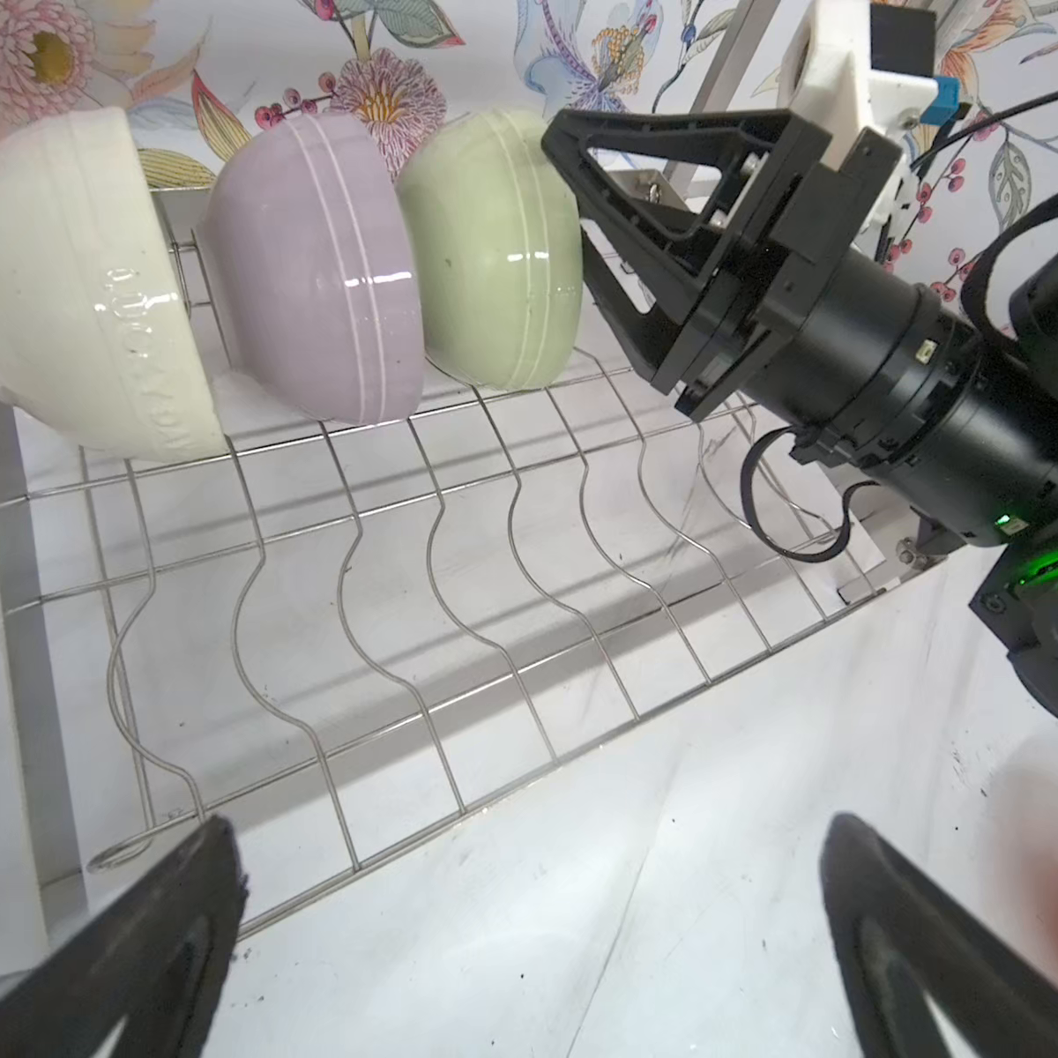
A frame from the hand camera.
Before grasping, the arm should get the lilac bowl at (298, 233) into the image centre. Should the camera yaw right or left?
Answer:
left
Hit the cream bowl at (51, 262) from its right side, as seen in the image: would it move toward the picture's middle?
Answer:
no
